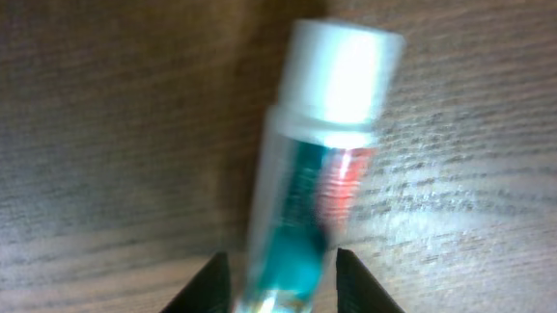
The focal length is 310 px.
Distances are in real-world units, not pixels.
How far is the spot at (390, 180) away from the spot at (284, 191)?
37 mm.
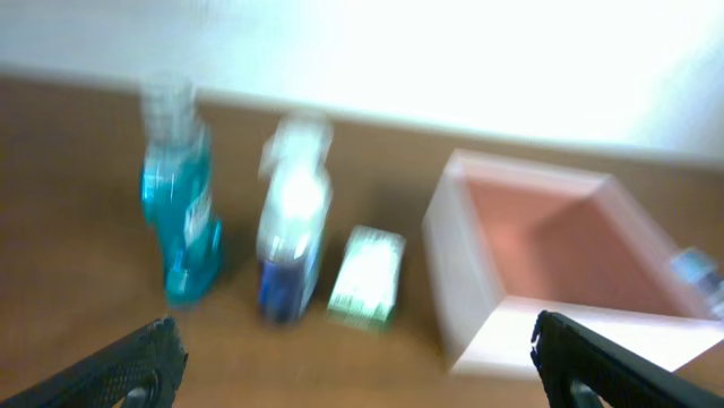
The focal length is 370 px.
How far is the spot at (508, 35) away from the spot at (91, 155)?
613 mm.
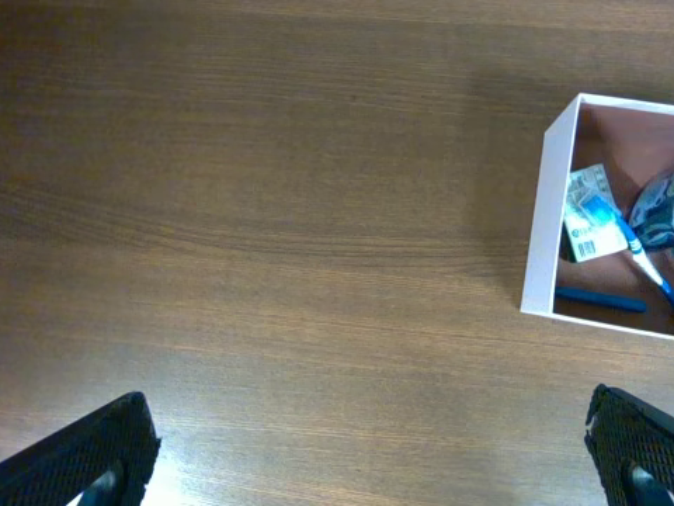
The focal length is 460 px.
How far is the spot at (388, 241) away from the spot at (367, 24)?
242 mm.
